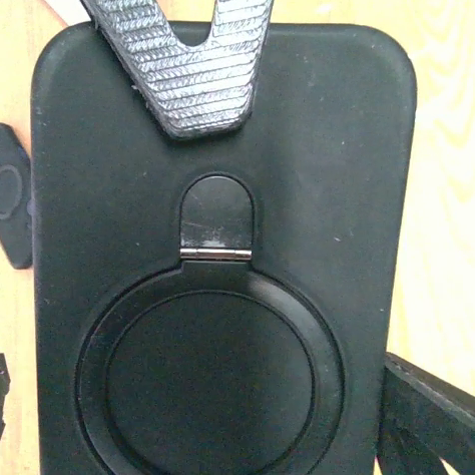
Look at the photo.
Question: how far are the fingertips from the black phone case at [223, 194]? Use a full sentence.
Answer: Measured at the fingertips, my distance to the black phone case is 1.8 inches.

